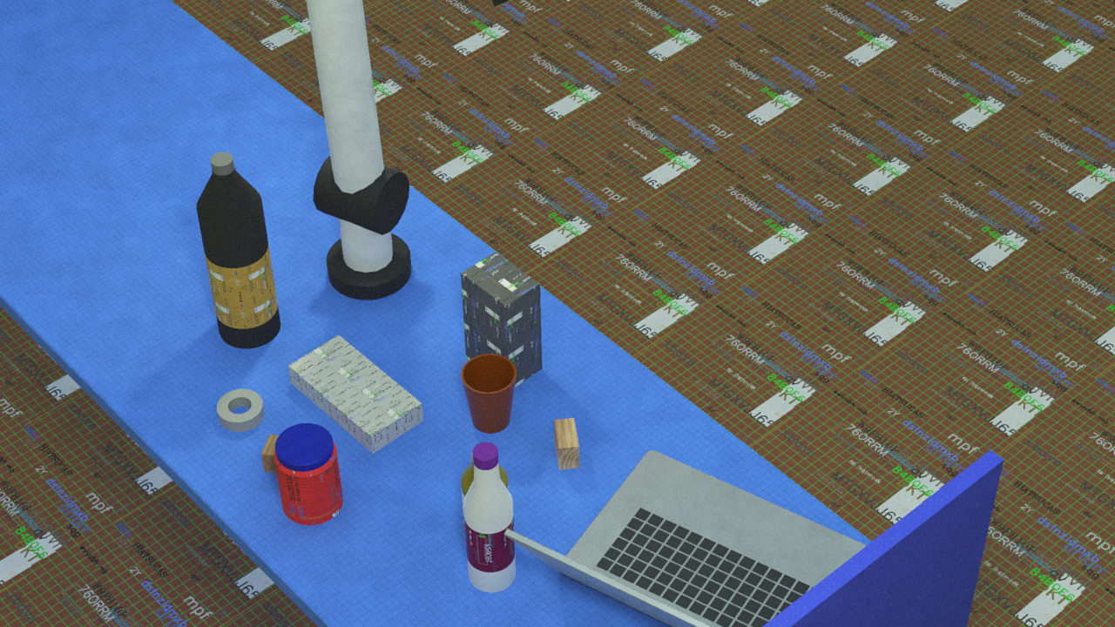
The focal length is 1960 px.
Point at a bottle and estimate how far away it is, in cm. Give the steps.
Location: (489, 524)
Edges: (464, 518), (513, 515)
Size in the image = √((513 − 464)² + (518 − 515)²) = 49 px
Actual size ≈ 5.9 cm
Distance = focal length × actual size ÷ size in the image = 1960 × 5.9 ÷ 49 = 236.0 cm
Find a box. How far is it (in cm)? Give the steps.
Location: (355, 394)
Edges: (333, 419), (377, 368)
Size in the image = √((377 − 333)² + (419 − 368)²) = 67 px
Actual size ≈ 9.6 cm
Distance = focal length × actual size ÷ size in the image = 1960 × 9.6 ÷ 67 = 280.8 cm
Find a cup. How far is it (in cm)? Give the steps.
Location: (489, 391)
Edges: (465, 393), (513, 393)
Size in the image = 513 − 465 = 48 px
Actual size ≈ 6.3 cm
Distance = focal length × actual size ÷ size in the image = 1960 × 6.3 ÷ 48 = 257.2 cm
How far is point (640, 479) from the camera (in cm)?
257.6
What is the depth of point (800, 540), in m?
2.499
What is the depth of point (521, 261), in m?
4.007
